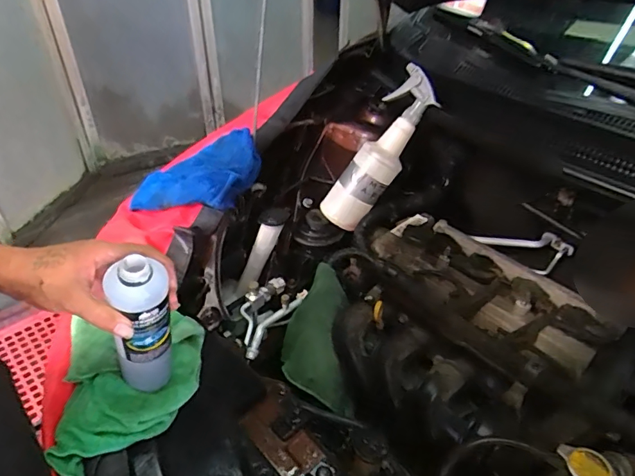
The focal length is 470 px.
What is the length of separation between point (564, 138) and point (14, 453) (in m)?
0.760

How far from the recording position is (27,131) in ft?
5.854

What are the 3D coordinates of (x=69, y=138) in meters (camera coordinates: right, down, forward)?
(-1.027, -0.409, 1.907)

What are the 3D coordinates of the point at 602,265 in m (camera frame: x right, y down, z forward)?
(0.518, 0.051, 0.870)

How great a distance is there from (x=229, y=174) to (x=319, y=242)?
20.8cm

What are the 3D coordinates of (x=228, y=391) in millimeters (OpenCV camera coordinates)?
(-121, 208, 630)

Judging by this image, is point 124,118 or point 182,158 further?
point 124,118

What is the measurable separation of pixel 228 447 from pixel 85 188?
2124 millimetres

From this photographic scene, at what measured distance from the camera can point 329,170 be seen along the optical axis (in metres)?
1.003

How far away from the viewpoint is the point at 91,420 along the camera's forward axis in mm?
514

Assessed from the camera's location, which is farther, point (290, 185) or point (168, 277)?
point (290, 185)

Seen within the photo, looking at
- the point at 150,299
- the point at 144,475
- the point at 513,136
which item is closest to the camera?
the point at 150,299

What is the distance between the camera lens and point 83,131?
2020mm

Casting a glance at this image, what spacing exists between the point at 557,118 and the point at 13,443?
2.523ft

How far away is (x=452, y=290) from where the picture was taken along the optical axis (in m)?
0.759

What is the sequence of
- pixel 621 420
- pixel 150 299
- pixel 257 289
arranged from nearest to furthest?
1. pixel 150 299
2. pixel 621 420
3. pixel 257 289

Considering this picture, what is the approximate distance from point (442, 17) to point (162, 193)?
2.175 feet

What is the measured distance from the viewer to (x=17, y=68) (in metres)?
1.754

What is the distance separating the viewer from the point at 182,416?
0.575 meters

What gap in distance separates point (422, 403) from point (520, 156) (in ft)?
1.323

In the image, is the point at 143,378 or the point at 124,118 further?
the point at 124,118

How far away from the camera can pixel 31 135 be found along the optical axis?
5.882 feet

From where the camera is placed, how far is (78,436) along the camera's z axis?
501 mm
